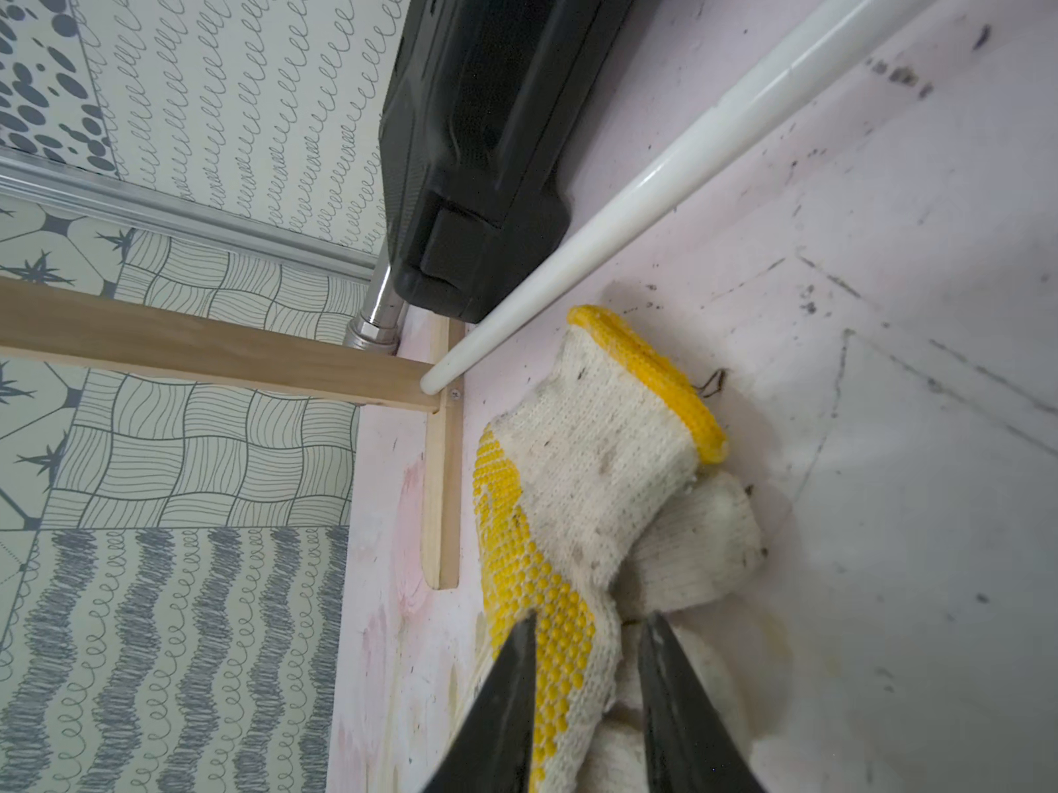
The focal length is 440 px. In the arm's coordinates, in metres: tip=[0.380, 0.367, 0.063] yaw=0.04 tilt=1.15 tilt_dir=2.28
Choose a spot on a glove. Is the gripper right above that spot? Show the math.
Glove: pixel (591, 465)
Going straight down, the gripper lands at: (718, 623)
Gap right in the picture ~ -0.024 m
Gap up in the picture ~ 0.040 m
Picture right, in the arm's axes = (cos(yaw), sin(yaw)) = (cos(0.04), sin(0.04)) = (0.999, 0.040)
Picture up, in the arm's axes = (-sin(yaw), cos(yaw)) = (-0.040, 0.999)
Move = gap right * picture right + gap up * picture up = -0.024 * (0.999, 0.040) + 0.040 * (-0.040, 0.999) = (-0.026, 0.039) m
Target = tip + move = (0.380, 0.367) + (-0.026, 0.039) = (0.354, 0.406) m
Distance to move = sqrt((-0.026)**2 + 0.039**2) = 0.047 m
Lined up (within 0.02 m)? 0.047 >= 0.02, so no
